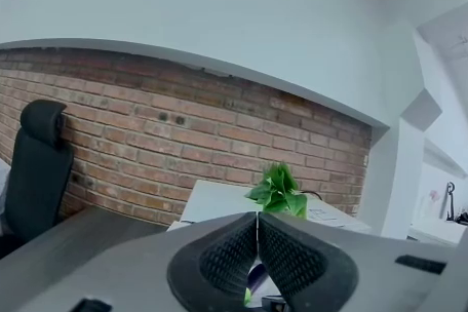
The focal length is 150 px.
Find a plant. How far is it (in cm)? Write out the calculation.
Pixel: (276, 196)
Edges: (263, 178), (305, 213)
Span in pixels = sqrt((305 - 263)^2 + (213 - 178)^2) = 55 px
Real span: about 12.8 cm
Distance = focal length * real span / span in pixels = 150 * 12.8 / 55 = 34.9 cm
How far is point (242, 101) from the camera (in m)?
0.652
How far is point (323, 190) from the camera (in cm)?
75.9
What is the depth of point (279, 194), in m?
0.349
